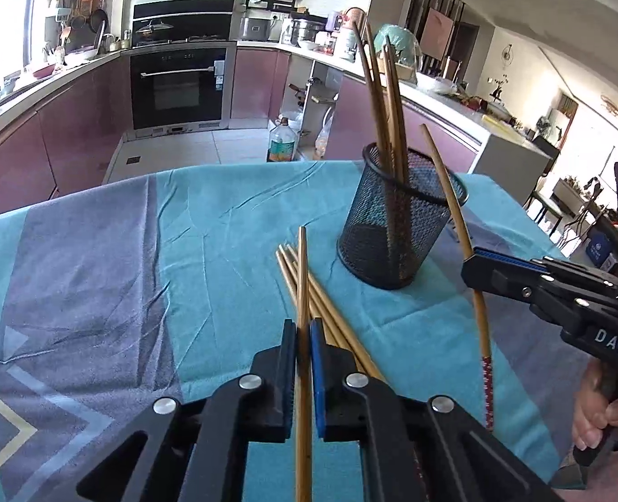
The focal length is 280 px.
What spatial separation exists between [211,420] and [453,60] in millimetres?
1470

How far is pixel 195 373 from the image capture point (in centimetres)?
14.8

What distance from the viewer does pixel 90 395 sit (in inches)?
4.49

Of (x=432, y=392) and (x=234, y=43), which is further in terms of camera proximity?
(x=234, y=43)

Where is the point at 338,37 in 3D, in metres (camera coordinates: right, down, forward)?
(0.195, -1.350, 1.370)

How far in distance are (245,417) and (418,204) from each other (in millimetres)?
159

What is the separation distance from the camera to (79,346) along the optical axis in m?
0.133

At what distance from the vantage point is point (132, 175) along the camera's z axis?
4.825ft

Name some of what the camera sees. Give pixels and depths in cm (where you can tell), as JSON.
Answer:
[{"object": "holder", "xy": [398, 232], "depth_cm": 19.4}, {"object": "bamboo chopstick", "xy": [303, 281]}, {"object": "loose chopsticks", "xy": [325, 313]}]

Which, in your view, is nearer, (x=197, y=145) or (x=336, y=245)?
(x=336, y=245)

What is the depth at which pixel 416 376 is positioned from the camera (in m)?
0.175

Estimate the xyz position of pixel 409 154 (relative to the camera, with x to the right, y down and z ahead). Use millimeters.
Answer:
(90, -86, 227)

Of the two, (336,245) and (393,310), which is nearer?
(393,310)

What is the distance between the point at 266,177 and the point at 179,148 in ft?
6.087

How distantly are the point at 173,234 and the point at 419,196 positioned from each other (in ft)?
0.652

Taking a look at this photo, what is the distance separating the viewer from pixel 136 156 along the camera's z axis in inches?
64.52

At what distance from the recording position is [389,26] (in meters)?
1.192

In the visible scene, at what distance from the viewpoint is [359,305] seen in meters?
0.213
